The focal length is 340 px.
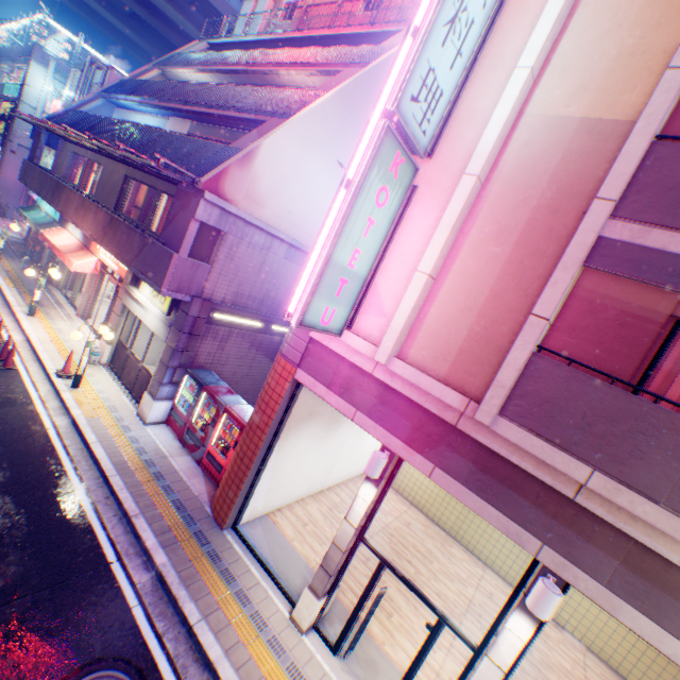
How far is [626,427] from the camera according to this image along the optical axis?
4328mm

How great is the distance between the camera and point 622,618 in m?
4.29

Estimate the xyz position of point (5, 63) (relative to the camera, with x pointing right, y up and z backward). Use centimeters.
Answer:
(-2956, 2449, -3008)

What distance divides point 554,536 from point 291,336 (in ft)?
19.2

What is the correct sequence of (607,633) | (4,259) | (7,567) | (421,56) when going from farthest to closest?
(4,259)
(607,633)
(7,567)
(421,56)

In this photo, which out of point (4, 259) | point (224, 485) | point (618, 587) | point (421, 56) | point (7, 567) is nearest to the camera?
point (618, 587)

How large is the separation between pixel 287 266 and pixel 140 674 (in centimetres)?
1071

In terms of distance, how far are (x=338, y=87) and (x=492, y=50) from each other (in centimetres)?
640

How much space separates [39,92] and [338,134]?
96.1 ft

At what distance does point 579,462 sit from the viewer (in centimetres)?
455

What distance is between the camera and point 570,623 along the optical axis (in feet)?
33.9

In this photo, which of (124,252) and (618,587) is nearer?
(618,587)

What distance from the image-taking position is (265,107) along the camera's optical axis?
38.0ft

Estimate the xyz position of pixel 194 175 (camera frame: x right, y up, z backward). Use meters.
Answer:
(-4.07, 4.61, -9.54)

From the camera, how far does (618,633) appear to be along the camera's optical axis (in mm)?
9711

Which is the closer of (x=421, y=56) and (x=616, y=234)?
(x=616, y=234)

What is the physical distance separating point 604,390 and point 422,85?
516 centimetres

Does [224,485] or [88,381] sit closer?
[224,485]

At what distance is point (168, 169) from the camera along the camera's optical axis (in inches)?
406

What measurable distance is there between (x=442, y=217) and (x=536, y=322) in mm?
2335

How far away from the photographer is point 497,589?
1080 cm

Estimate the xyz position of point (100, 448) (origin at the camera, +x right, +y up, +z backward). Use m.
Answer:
(-6.34, -2.88, -8.99)

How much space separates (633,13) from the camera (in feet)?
16.2
